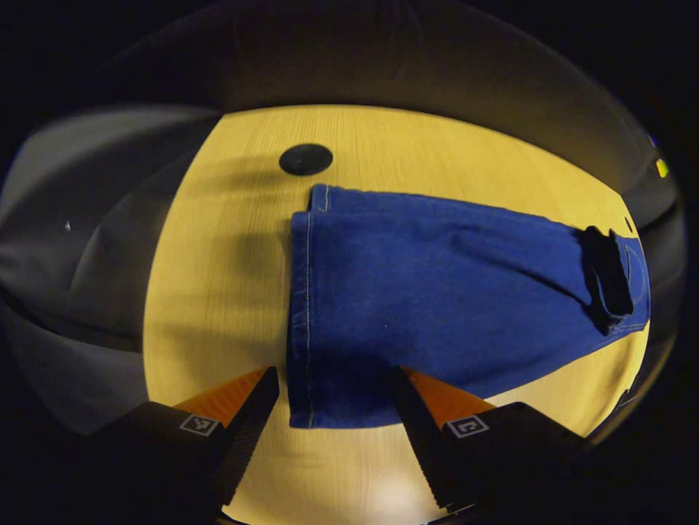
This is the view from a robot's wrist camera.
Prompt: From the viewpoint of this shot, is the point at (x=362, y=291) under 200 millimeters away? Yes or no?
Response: Yes.

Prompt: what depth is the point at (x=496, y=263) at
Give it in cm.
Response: 19.0 centimeters.

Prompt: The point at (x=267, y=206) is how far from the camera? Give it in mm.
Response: 199 millimeters.

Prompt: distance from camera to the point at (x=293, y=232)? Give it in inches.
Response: 7.2 inches.

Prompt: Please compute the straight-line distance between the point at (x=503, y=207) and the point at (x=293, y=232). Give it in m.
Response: 0.225 meters.

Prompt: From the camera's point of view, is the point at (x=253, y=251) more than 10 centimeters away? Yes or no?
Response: Yes.

